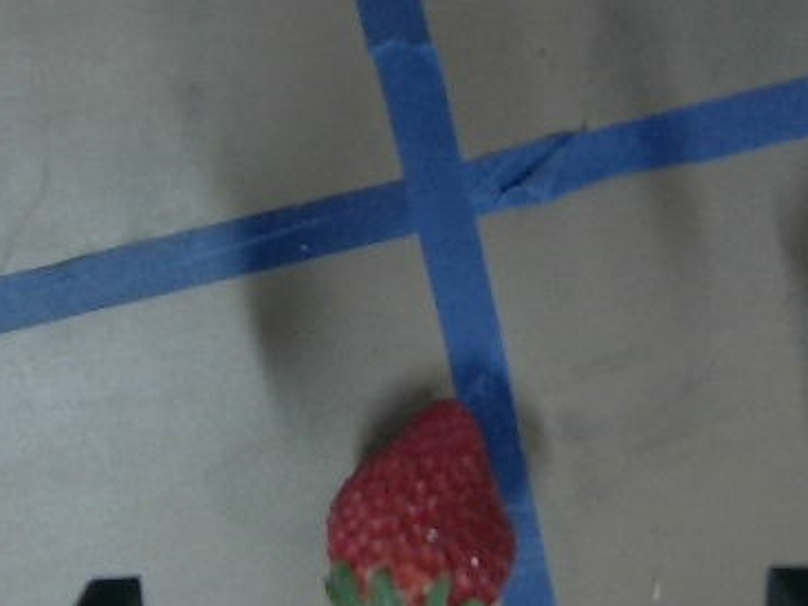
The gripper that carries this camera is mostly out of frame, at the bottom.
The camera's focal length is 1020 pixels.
How far are the pincers' tips from the strawberry near <419, 523>? Roughly 0.012 metres.
